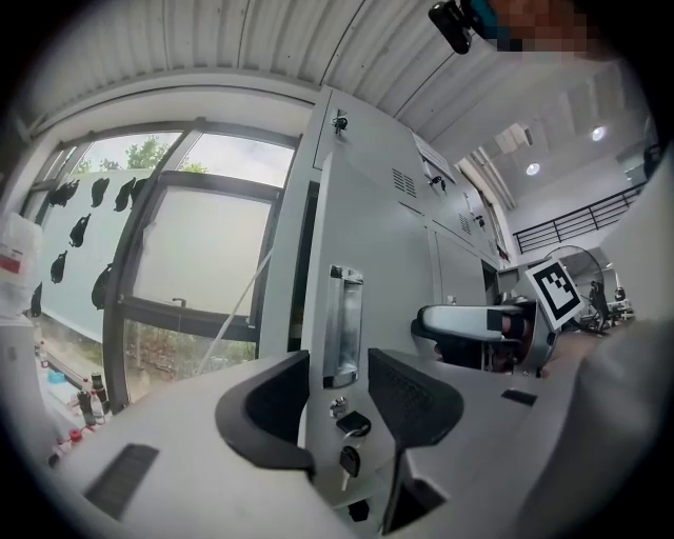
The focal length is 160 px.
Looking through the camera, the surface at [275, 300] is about 17.1 centimetres away.
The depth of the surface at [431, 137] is 123.4 centimetres.
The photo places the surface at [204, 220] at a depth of 78.6 centimetres.
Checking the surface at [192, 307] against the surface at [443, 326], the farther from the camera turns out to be the surface at [192, 307].
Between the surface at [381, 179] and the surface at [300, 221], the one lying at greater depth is the surface at [381, 179].
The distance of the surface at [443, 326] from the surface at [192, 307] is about 104.8 centimetres.
